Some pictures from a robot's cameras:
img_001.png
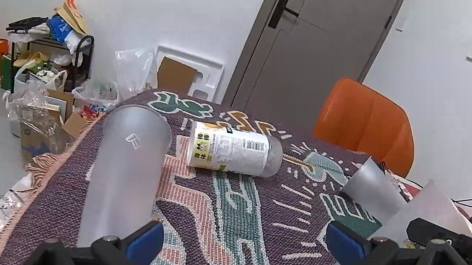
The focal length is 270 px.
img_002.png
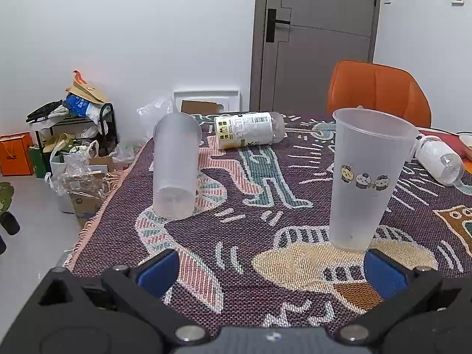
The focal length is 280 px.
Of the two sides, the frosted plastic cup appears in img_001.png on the left.
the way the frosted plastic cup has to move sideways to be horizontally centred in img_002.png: left.
